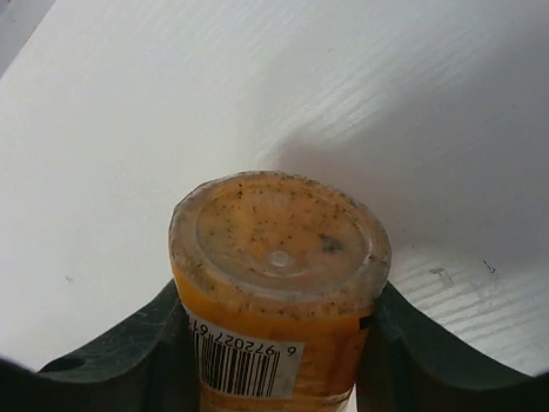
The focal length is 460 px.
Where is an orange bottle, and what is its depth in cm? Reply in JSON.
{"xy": [282, 259], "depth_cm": 11.2}
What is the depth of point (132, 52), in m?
0.171
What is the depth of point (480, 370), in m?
0.066
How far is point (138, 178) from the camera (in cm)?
18.9
